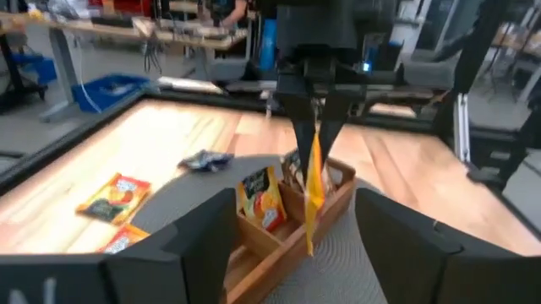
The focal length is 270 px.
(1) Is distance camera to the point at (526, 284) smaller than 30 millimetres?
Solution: nope
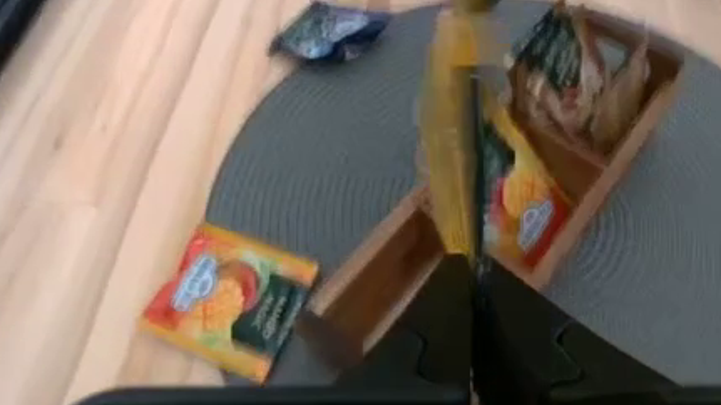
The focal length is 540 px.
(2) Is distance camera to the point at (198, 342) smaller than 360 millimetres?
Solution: yep
